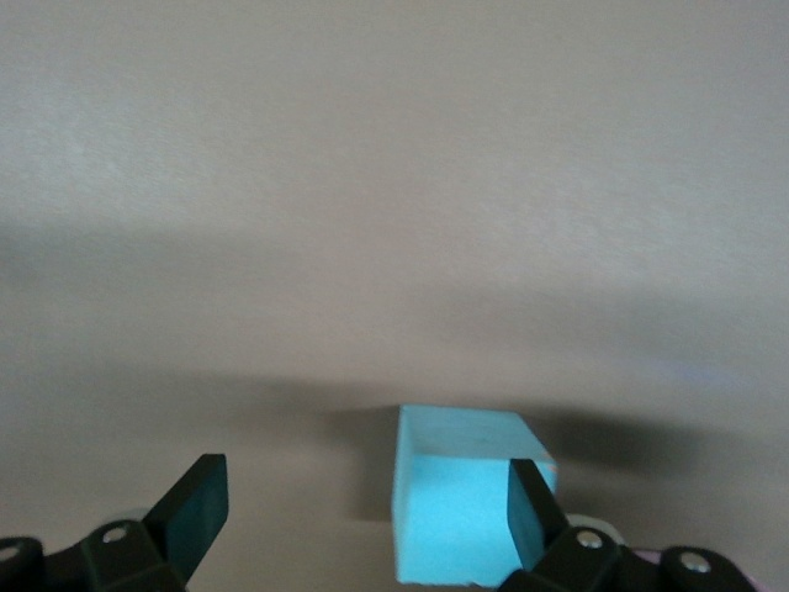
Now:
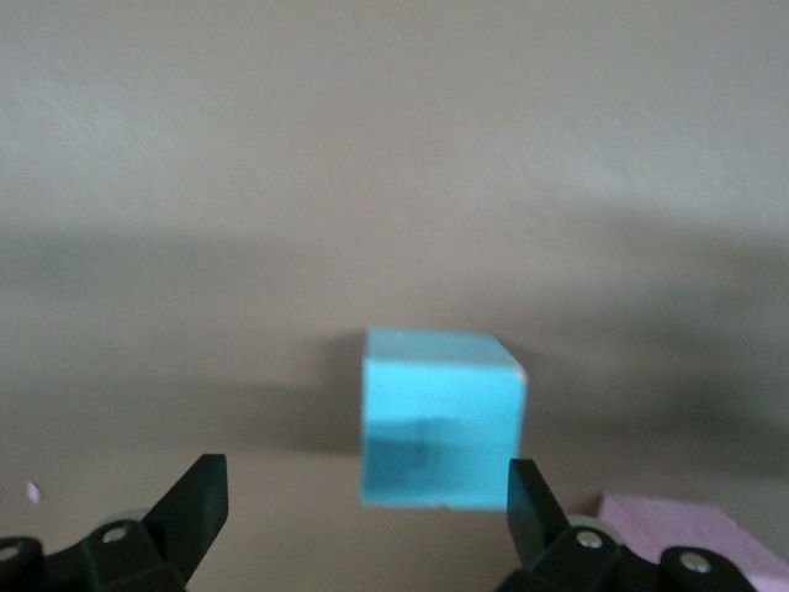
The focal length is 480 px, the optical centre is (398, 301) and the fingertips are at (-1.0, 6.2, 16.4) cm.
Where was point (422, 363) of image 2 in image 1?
[457, 444]
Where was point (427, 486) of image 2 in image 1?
[460, 566]
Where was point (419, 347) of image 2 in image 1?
[450, 420]
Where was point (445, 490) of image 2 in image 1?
[477, 570]
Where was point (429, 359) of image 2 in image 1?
[462, 438]
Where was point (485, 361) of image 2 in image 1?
[515, 445]
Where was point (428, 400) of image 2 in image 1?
[463, 481]
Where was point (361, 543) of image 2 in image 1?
out of view
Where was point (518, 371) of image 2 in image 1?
[547, 460]
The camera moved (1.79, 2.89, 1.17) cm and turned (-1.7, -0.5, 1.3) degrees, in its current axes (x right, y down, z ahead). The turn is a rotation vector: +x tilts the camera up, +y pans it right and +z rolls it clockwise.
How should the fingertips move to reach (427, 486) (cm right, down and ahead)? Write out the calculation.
Match in image 1: (460, 566)
Lens distortion: small
Without the rotation = (460, 566) rotated by (1.7, 0.5, -1.3) degrees = (469, 547)
Disparity in y = 547 − 486 = 61 px
Pixels from centre = 547 − 301 = 246 px
Depth = (focal length × move down − pixels from centre × move ahead) ÷ disparity = (480 × 2.89 − 246 × 1.17) ÷ 61 = (1387.2 − 287.82) ÷ 61 = 1099.38 ÷ 61 = 18.0 cm
Right of the camera = (x − centre x) × depth ÷ focal length = (427 − 398) × 18.0 ÷ 480 = 1.1 cm
Down from the camera = (y − centre y) × depth ÷ focal length = (486 − 301) × 18.0 ÷ 480 = 6.9 cm
Offset = (right, down, depth) − fingertips = (1.1, 6.9, 18.0) − (-1.0, 6.2, 16.4) = (2.1, 0.7, 1.6) cm
Would closing now pinch that exact spot? no
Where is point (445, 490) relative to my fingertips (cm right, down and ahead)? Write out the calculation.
Match in image 1: (477, 570)
Lens distortion: small
Without the rotation = (477, 570) rotated by (1.7, 0.5, -1.3) degrees = (486, 550)
Disparity in y = 550 − 490 = 60 px
Pixels from centre = 550 − 301 = 249 px
Depth = (focal length × move down − pixels from centre × move ahead) ÷ disparity = (480 × 2.89 − 249 × 1.17) ÷ 60 = (1387.2 − 291.33) ÷ 60 = 1095.87 ÷ 60 = 18.3 cm
Right of the camera = (x − centre x) × depth ÷ focal length = (445 − 398) × 18.3 ÷ 480 = 1.8 cm
Down from the camera = (y − centre y) × depth ÷ focal length = (490 − 301) × 18.3 ÷ 480 = 7.2 cm
Offset = (right, down, depth) − fingertips = (1.8, 7.2, 18.3) − (-1.0, 6.2, 16.4) = (2.8, 1.0, 1.9) cm
Would closing now pinch that exact spot? no
